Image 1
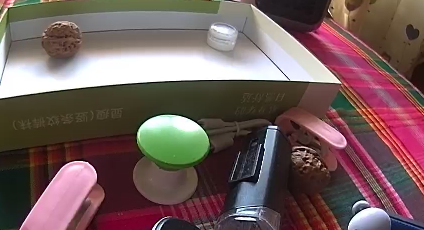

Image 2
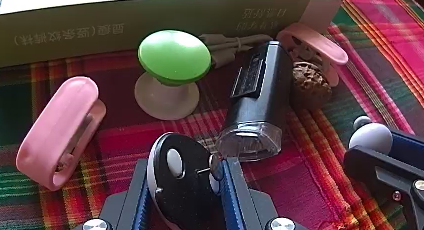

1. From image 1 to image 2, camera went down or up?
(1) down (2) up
1
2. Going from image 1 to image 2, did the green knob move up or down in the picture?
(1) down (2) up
2
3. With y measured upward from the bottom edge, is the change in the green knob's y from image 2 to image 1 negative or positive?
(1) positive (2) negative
2
